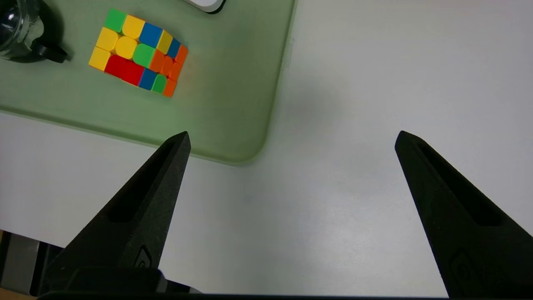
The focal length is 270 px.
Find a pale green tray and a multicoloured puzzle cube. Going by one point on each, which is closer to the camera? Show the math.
Pale green tray: pixel (65, 94), depth ≈ 30.6 cm
Multicoloured puzzle cube: pixel (139, 54), depth ≈ 23.4 cm
Depths: 23.4 < 30.6
Closer to the camera: multicoloured puzzle cube
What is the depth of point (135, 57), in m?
0.234
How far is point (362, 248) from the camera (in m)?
0.269
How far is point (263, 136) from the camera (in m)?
0.278
